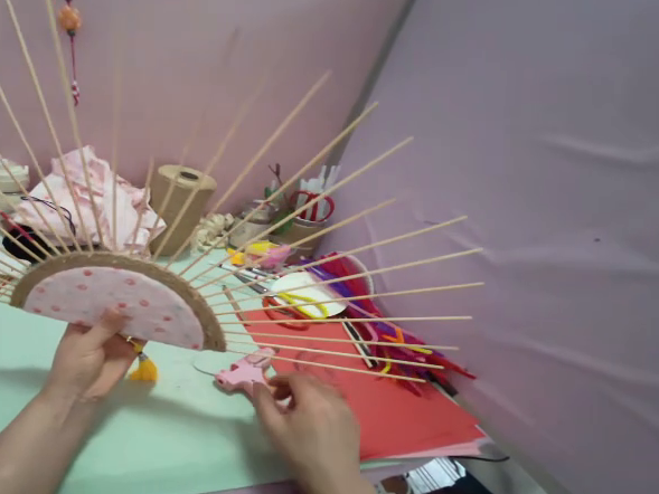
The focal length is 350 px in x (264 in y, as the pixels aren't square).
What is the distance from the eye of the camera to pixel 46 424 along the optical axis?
19.9 centimetres

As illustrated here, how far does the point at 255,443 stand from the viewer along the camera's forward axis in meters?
0.328

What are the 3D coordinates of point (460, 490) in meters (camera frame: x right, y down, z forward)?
(0.277, 0.696, 0.807)

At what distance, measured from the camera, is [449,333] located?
1.766ft

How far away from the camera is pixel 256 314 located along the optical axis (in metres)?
0.544

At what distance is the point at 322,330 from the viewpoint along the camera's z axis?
1.866 feet

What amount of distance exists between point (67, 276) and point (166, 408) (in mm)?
228

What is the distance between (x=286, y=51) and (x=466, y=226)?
701mm

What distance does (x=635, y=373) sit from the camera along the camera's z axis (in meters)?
0.410

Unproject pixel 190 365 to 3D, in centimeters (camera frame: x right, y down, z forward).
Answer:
(-16.4, 19.5, 39.3)

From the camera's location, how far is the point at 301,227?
28.93 inches

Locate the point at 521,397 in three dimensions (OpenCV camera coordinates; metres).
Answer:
(0.204, 0.227, 0.465)

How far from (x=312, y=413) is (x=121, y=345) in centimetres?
19.5

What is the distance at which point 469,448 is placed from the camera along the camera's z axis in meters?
0.453

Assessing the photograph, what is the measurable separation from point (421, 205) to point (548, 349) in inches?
11.43

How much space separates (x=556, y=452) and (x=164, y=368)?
434 millimetres

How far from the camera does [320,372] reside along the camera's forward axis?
46.9 cm

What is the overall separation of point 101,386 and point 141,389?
3.91 inches
